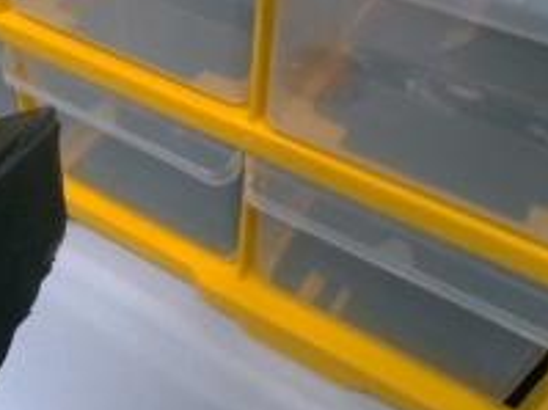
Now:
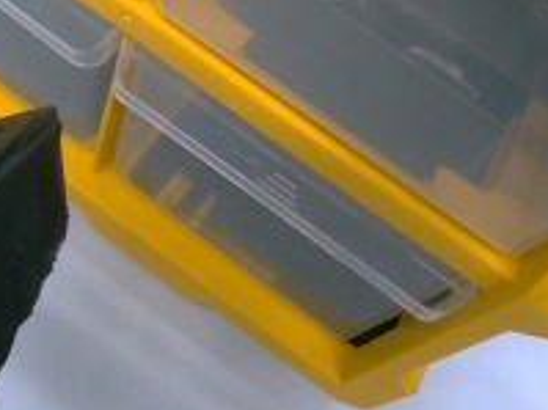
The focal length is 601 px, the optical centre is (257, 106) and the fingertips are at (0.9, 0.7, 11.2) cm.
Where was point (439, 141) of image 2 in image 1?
[522, 182]
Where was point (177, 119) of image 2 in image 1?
[302, 210]
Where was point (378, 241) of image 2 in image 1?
[497, 284]
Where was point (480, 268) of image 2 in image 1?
out of view
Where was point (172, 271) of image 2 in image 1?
[325, 361]
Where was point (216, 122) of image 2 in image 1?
[335, 208]
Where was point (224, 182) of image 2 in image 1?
[353, 265]
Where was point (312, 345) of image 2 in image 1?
out of view
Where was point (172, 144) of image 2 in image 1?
[301, 239]
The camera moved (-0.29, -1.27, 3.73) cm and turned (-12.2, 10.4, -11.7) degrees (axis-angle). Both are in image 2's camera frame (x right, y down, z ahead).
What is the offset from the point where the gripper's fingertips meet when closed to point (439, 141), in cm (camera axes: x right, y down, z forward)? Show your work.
Same point in image 1: (522, 182)
Lens distortion: small
Corrected for the turn = (522, 182) rotated by (12.2, -10.4, 11.7) degrees = (392, 91)
Disparity in y = 91 - 141 = -50 px
Pixels from centre = 91 - 106 = -15 px
Depth = (focal length * move down - pixels from centre * move ahead) / disparity = (601 * (-1.27) - (-15) * 3.73) / (-50) = (-763.27 - (-55.95)) / (-50) = -707.32 / (-50) = 14.1 cm
Right of the camera = (x - centre x) * depth / focal length = (439 - 257) * 14.1 / 601 = 4.3 cm
Down from the camera = (y - centre y) * depth / focal length = (141 - 106) * 14.1 / 601 = 0.8 cm
Offset = (right, down, depth) - fingertips = (4.3, 0.8, 14.1) - (0.9, 0.7, 11.2) = (3.4, 0.1, 2.9) cm
Would the fingertips close on that exact spot? no
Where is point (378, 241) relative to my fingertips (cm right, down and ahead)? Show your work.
Same point in image 1: (497, 284)
Lens distortion: small
Corrected for the turn = (497, 284) rotated by (12.2, -10.4, 11.7) degrees = (346, 176)
Disparity in y = 176 - 241 = -65 px
Pixels from centre = 176 - 106 = 70 px
Depth = (focal length * move down - pixels from centre * move ahead) / disparity = (601 * (-1.27) - 70 * 3.73) / (-65) = (-763.27 - 261.1) / (-65) = -1024.37 / (-65) = 15.8 cm
Right of the camera = (x - centre x) * depth / focal length = (378 - 257) * 15.8 / 601 = 3.2 cm
Down from the camera = (y - centre y) * depth / focal length = (241 - 106) * 15.8 / 601 = 3.5 cm
Offset = (right, down, depth) - fingertips = (3.2, 3.5, 15.8) - (0.9, 0.7, 11.2) = (2.3, 2.8, 4.6) cm
Would the fingertips close on that exact spot? no
